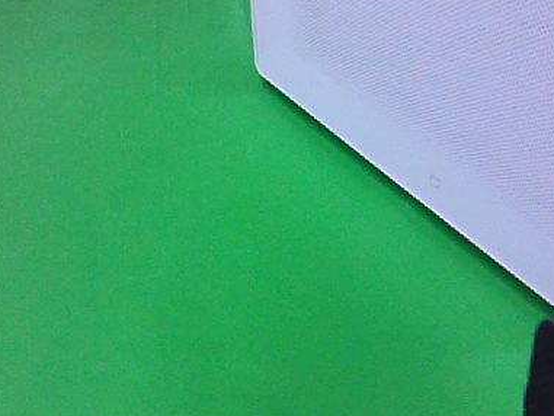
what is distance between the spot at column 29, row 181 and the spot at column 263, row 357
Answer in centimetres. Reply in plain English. The real-world distance between the spot at column 29, row 181 and the spot at column 263, row 357 is approximately 22.6 cm.
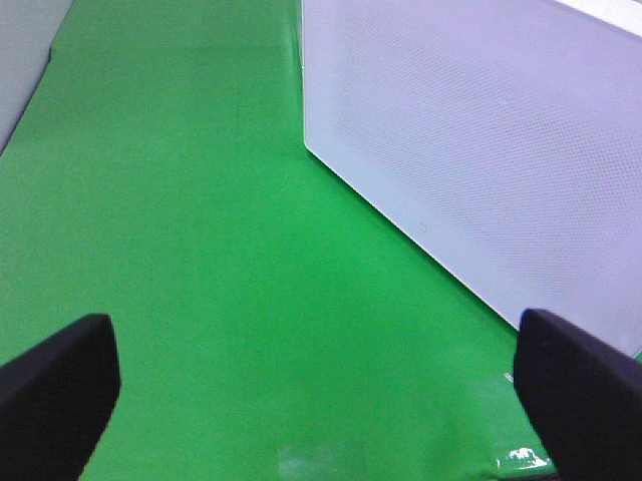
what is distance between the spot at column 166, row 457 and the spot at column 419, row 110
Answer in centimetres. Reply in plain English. The real-world distance between the spot at column 166, row 457 and the spot at column 419, row 110 is approximately 30.4 cm.
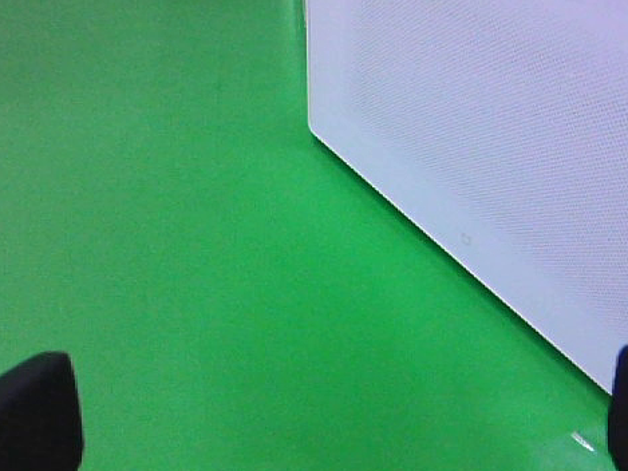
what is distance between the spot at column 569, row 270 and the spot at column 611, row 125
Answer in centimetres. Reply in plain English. The real-world distance between the spot at column 569, row 270 and the spot at column 611, row 125 is approximately 9.8 cm.
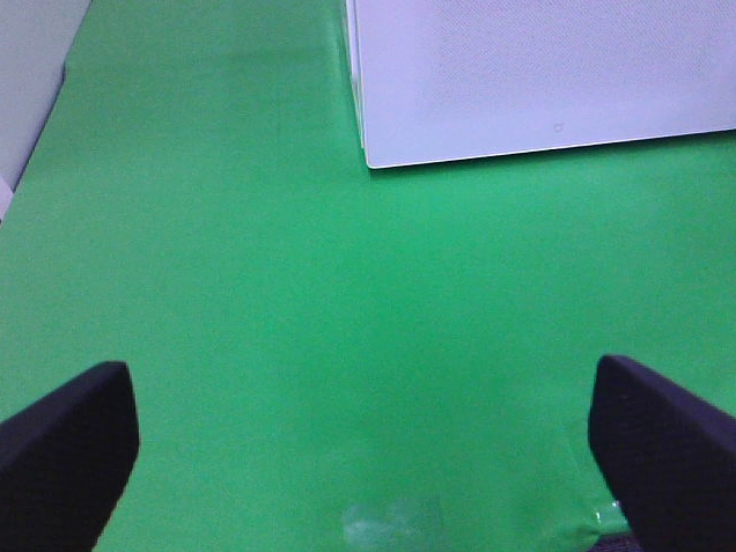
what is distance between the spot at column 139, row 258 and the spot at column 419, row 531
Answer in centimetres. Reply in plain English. The real-world distance between the spot at column 139, row 258 and the spot at column 419, row 531 is approximately 32.8 cm.
